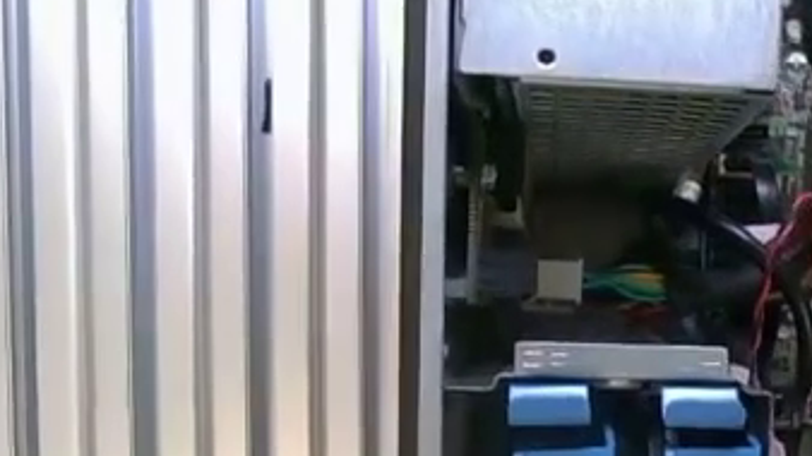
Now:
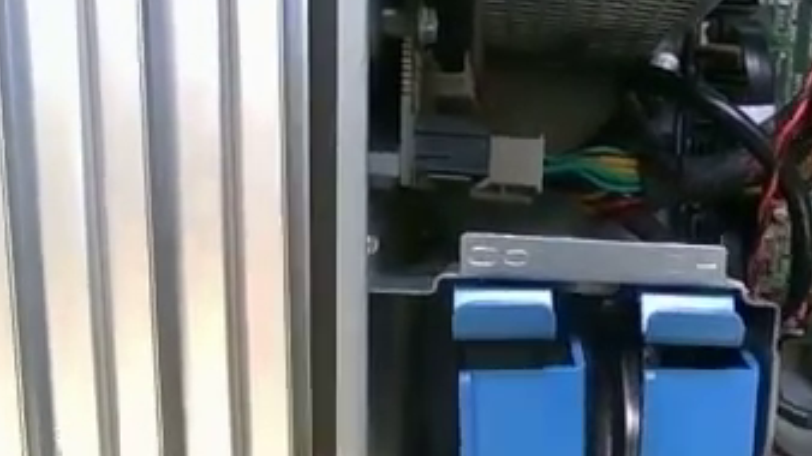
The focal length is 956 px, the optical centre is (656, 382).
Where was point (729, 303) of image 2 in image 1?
[732, 394]
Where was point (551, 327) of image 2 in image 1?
[587, 415]
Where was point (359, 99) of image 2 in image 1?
[438, 241]
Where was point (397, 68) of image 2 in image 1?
[465, 212]
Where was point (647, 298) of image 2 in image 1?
[666, 391]
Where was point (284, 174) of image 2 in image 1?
[362, 290]
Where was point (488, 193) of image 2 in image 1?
[536, 306]
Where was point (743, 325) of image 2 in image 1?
[745, 411]
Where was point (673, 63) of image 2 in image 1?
[694, 190]
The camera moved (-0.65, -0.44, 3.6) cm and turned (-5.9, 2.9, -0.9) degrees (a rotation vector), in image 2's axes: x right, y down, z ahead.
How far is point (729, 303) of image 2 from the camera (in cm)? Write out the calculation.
In image 1: (732, 394)
Lens distortion: small
Without the rotation = (732, 394) rotated by (5.9, -2.9, 0.9) degrees = (684, 296)
Disparity in x = 684 − 729 = -45 px
Pixels from centre = 684 − 656 = 28 px
Depth = (focal length × move right − pixels from centre × move ahead) ÷ disparity = (956 × (-0.65) − 28 × 3.6) ÷ (-45) = (-621.4 − 100.8) ÷ (-45) = -722.2 ÷ (-45) = 16.0 cm
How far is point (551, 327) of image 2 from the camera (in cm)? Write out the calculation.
In image 1: (587, 415)
Lens distortion: small
Without the rotation = (587, 415) rotated by (5.9, -2.9, 0.9) degrees = (538, 315)
Disparity in x = 538 − 551 = -13 px
Pixels from centre = 538 − 656 = -118 px
Depth = (focal length × move right − pixels from centre × move ahead) ÷ disparity = (956 × (-0.65) − (-118) × 3.6) ÷ (-13) = (-621.4 − (-424.8)) ÷ (-13) = -196.6 ÷ (-13) = 15.1 cm
